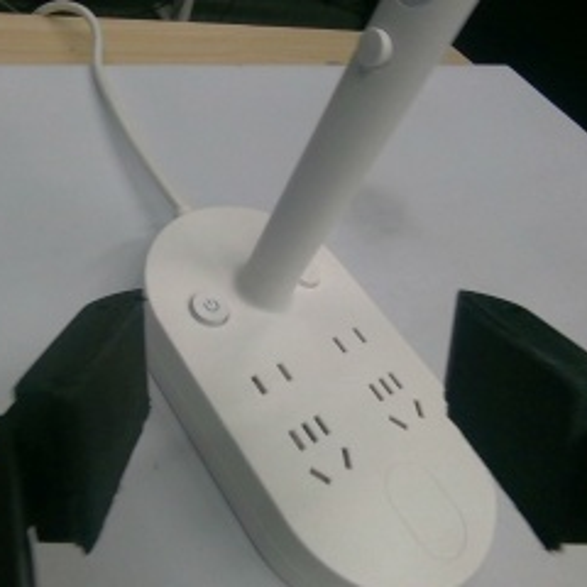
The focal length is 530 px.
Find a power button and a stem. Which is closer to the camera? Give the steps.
Power button: at (209, 306), depth: about 20.8 cm
Stem: at (321, 184), depth: about 17.3 cm
Comparison: 17.3 < 20.8
Answer: stem
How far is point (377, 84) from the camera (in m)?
0.145
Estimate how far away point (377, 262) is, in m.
0.314
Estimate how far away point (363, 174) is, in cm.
17.1
